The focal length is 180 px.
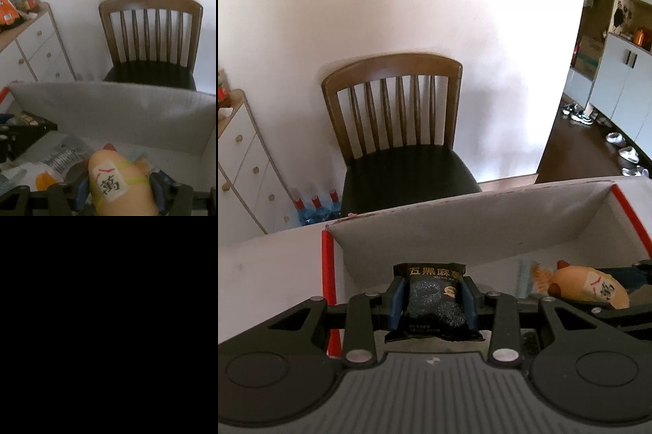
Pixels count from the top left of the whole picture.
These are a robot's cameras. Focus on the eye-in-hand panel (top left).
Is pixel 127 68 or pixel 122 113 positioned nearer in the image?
pixel 122 113

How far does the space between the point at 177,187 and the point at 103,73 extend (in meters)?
1.029

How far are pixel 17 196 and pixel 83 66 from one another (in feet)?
3.434

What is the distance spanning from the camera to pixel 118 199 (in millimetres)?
95

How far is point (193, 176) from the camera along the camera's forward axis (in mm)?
195

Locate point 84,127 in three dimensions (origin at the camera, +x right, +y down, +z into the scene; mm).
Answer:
(-32, 26, 246)

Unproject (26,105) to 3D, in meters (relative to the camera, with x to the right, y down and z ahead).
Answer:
(-0.114, -0.006, 0.243)

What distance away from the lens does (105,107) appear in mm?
202

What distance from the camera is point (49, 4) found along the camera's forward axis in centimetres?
79.0

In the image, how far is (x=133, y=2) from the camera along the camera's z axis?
26.95 inches

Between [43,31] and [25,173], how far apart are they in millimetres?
809

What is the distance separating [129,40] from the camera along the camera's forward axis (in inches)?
32.58

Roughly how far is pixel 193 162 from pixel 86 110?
0.474ft

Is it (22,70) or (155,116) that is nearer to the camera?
(155,116)

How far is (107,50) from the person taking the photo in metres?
0.950

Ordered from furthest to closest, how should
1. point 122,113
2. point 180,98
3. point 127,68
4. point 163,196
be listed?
point 127,68 → point 122,113 → point 180,98 → point 163,196

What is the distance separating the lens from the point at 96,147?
0.249 m
